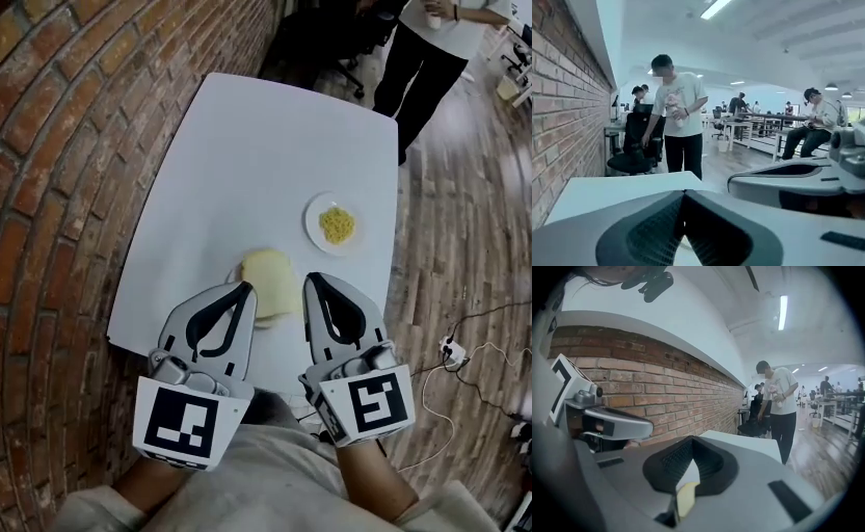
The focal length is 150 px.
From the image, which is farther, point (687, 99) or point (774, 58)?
point (774, 58)

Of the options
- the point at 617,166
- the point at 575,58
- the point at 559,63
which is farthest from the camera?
the point at 617,166

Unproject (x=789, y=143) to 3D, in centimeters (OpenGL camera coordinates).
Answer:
(159.1, -20.6, -254.1)

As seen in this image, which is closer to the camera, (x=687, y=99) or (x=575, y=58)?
(x=575, y=58)

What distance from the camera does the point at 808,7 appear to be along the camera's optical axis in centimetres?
228.1

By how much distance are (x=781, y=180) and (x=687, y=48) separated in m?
3.566

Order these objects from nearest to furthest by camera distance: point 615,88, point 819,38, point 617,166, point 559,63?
point 559,63, point 617,166, point 615,88, point 819,38

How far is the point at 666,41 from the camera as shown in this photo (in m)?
2.870

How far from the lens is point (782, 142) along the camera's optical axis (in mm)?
3289

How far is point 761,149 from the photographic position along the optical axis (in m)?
3.860

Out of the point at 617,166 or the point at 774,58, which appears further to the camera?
the point at 774,58

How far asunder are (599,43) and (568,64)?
24.3 cm

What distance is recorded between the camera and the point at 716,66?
3533mm

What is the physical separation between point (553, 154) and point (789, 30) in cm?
494.0

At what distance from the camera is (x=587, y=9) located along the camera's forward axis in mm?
345

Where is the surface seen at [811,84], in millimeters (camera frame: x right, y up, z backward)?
(4370, 1775, -5087)

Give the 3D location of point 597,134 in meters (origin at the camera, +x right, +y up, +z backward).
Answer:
(-0.960, -0.028, -1.299)

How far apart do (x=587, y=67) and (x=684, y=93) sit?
2.723 feet

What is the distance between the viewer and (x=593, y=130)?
1104mm

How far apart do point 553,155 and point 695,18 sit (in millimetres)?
3304

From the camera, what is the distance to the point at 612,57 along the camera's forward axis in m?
1.048

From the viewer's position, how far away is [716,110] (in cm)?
468.0

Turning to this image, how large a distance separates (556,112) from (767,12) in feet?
13.071
